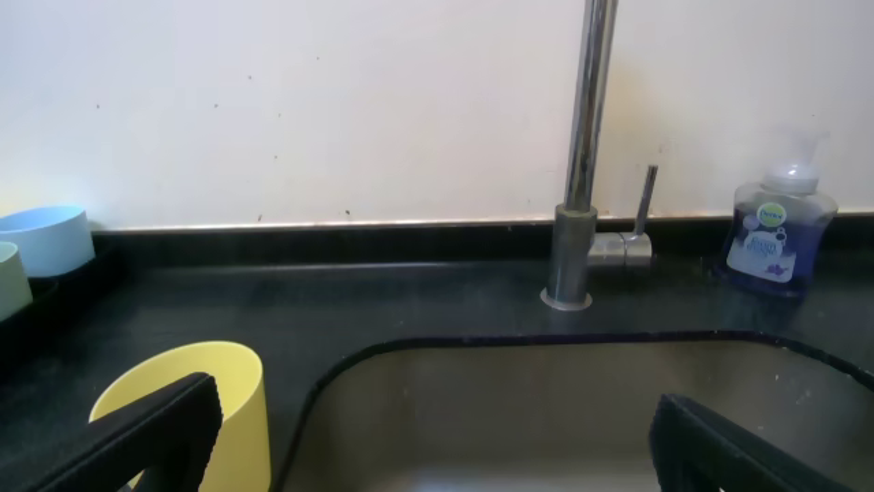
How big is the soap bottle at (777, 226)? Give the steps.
Real size ≈ 13.0 cm
Edge pixels: (758, 290), (798, 160)
Size in pixels = √((798 - 758)² + (290 - 160)²) = 136 px
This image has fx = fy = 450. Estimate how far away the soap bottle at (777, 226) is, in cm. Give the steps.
Depth = focal length × real size / size in pixels = 450 × 13.0 / 136 = 43.0 cm
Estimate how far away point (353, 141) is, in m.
0.460
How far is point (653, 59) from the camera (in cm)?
43.7
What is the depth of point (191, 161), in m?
0.464
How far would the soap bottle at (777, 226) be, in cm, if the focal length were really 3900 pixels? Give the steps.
Depth = focal length × real size / size in pixels = 3900 × 13.0 / 136 = 372.8 cm
